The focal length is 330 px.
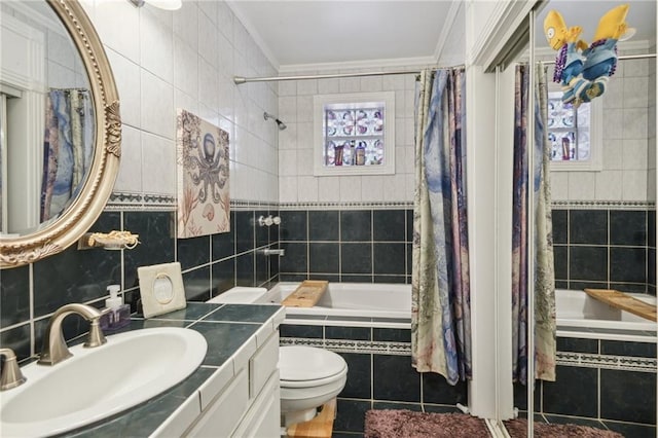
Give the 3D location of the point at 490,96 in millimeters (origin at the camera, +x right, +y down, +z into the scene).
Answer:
(870, -660, 1793)

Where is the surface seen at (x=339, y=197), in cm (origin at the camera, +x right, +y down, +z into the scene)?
(11, -21, 325)

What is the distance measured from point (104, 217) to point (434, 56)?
9.83ft

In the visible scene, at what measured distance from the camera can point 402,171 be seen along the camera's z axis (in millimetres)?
3172

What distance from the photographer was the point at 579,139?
3.49ft

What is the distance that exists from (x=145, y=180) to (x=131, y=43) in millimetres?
515

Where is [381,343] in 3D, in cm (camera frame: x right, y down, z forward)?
(32, 77, 204)

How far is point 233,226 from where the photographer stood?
7.23ft

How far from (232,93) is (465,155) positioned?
5.04ft

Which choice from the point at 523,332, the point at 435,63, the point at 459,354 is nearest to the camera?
the point at 523,332

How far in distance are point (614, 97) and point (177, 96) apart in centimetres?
165

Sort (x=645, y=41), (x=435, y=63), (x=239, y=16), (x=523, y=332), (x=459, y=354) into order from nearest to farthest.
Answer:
(x=645, y=41) → (x=523, y=332) → (x=459, y=354) → (x=239, y=16) → (x=435, y=63)

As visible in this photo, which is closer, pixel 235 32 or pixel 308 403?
pixel 308 403

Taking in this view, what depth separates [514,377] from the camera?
1.59 metres

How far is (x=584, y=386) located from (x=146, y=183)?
6.19 feet

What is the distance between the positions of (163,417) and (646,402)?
1122 millimetres

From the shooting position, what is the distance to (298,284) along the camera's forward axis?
10.7 feet

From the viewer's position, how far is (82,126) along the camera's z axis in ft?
3.36

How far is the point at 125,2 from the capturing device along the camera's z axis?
1.24 meters

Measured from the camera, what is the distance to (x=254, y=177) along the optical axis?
8.55 ft

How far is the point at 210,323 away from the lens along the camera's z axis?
3.73ft

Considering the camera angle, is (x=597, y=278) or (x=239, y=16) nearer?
(x=597, y=278)
